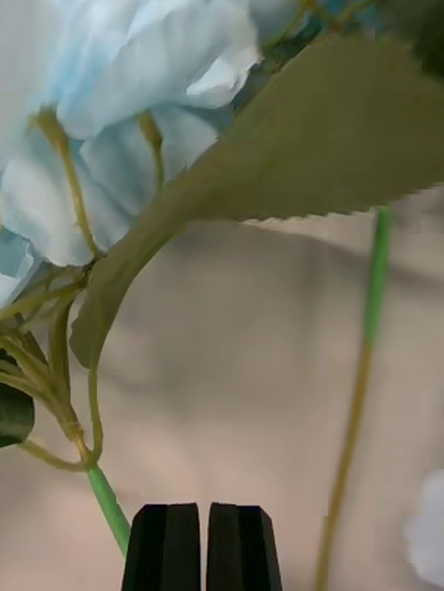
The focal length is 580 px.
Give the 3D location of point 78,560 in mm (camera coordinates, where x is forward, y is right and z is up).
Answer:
(171, -41, -75)

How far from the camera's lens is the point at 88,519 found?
0.564 feet

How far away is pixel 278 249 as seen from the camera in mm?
178

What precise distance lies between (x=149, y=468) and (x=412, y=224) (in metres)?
0.11

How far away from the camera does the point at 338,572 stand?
6.70 inches

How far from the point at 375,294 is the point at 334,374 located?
0.089 ft

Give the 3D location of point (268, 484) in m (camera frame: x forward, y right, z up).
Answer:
(0.172, 0.013, -0.054)

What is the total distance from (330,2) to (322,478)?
5.12 inches

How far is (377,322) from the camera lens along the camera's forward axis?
17.6 cm

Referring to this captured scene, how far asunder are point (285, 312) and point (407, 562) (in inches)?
3.04

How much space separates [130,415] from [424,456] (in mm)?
86

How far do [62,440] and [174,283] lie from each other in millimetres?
57

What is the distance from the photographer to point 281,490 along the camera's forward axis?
17.2cm

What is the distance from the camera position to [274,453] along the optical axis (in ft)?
0.57

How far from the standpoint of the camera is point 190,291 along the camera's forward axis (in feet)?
0.58

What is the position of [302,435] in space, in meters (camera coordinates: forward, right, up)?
(0.174, 0.023, -0.040)

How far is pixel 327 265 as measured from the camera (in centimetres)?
17.8

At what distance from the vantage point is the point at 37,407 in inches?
6.83
